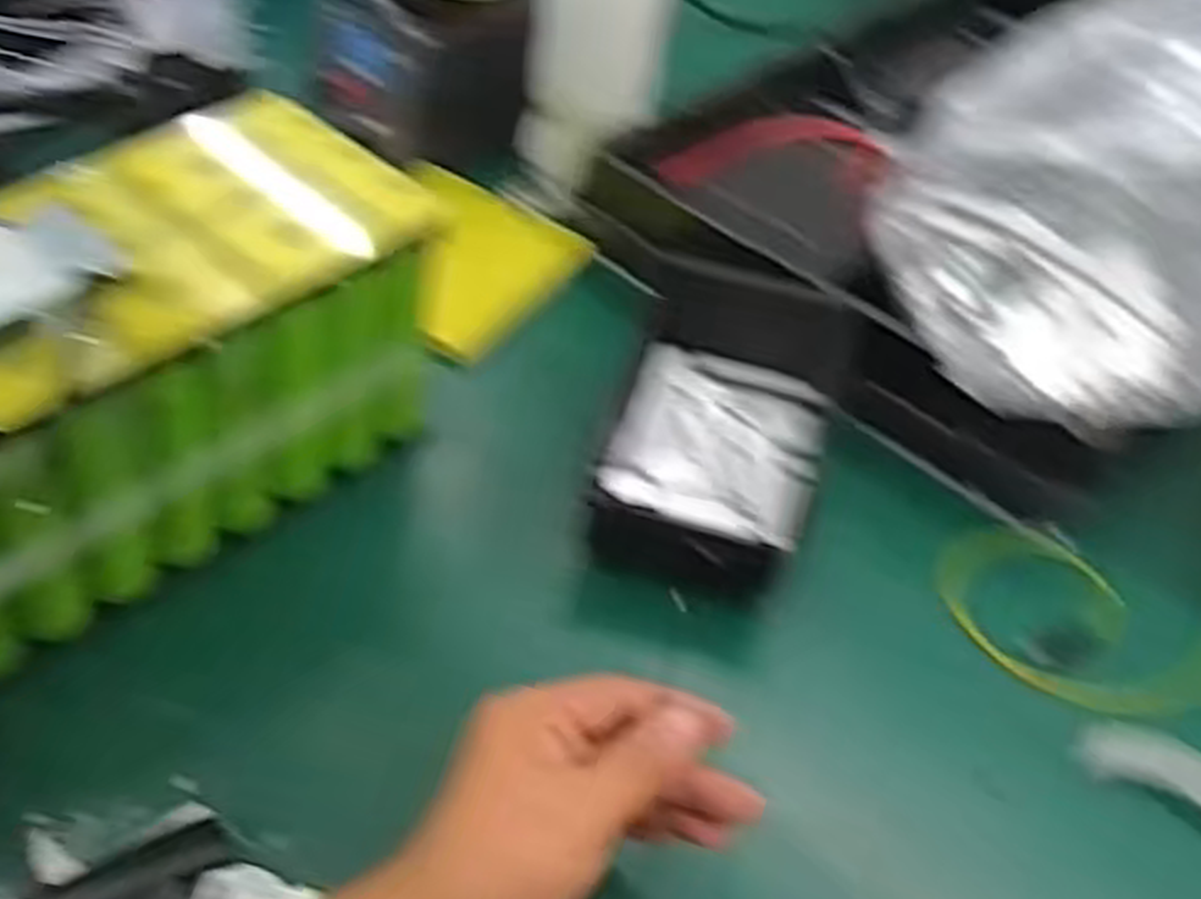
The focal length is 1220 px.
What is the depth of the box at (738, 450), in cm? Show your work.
Edges: (763, 274), (673, 588)
Real size ~ 17.1 cm
Apparent size = sqrt((763 - 673)**2 + (588 - 274)**2) = 327 px
Distance from the camera = focal length * real size / apparent size = 1220 * 17.1 / 327 = 63.8 cm
